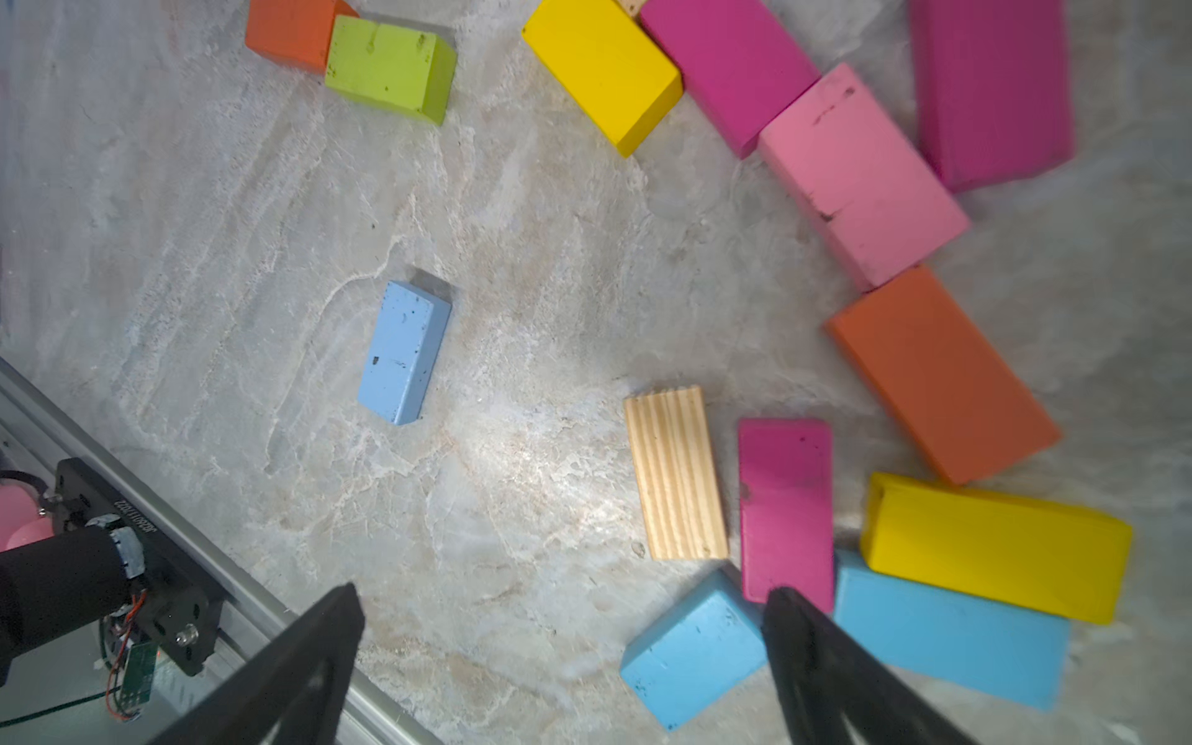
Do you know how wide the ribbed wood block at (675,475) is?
3.0 cm

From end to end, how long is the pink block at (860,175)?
6.1 cm

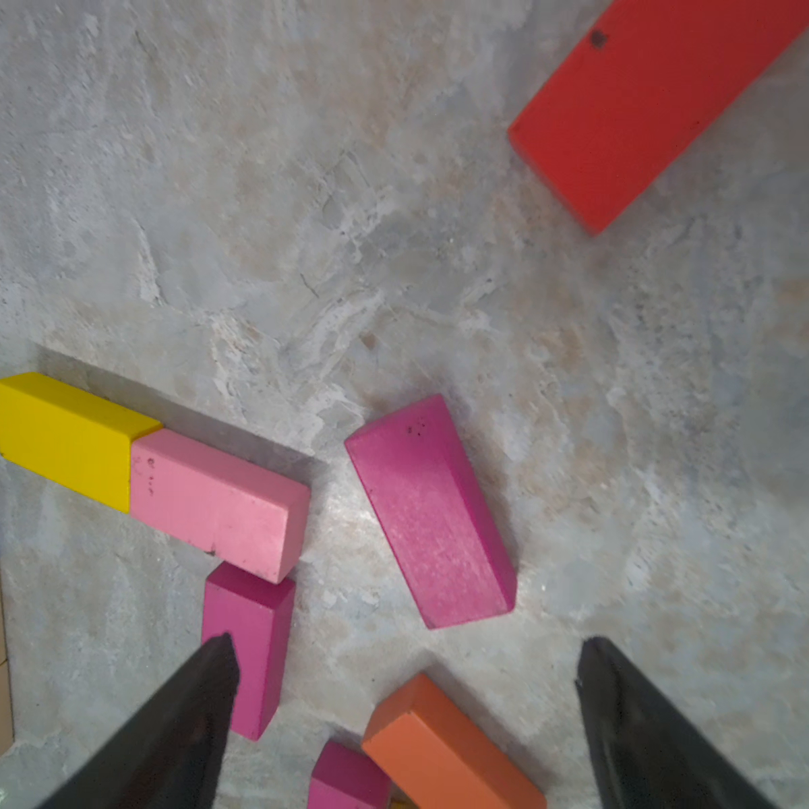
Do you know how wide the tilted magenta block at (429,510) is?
3.1 cm

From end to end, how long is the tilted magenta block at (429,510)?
6.2 cm

